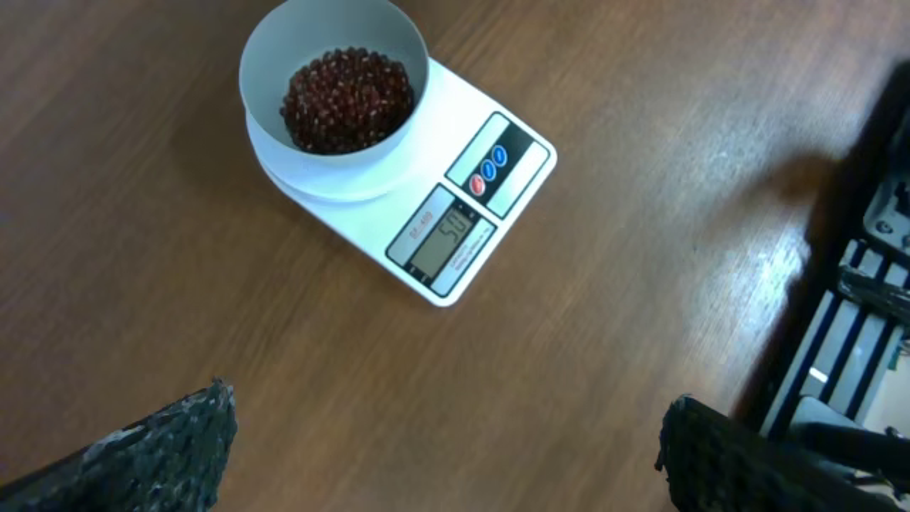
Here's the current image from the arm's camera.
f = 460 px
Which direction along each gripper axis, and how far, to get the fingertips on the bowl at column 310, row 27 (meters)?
0.101 meters left; 0.075 meters up; 0.287 meters forward.
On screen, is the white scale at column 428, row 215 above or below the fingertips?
Above.
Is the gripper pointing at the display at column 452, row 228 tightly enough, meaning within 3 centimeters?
No.
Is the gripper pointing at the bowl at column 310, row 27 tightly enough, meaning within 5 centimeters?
No.
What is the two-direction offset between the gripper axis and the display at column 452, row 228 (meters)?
0.002 meters left; 0.059 meters down.
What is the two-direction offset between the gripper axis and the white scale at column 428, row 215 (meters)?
0.020 meters left; 0.051 meters down.
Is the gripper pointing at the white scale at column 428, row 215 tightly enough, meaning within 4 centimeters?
No.
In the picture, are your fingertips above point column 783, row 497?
Yes.
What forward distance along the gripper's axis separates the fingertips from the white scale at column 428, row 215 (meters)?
0.249 meters.
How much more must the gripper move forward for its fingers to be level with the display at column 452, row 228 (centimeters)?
24.6 centimeters.
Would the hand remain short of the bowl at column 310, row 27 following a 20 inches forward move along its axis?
No.
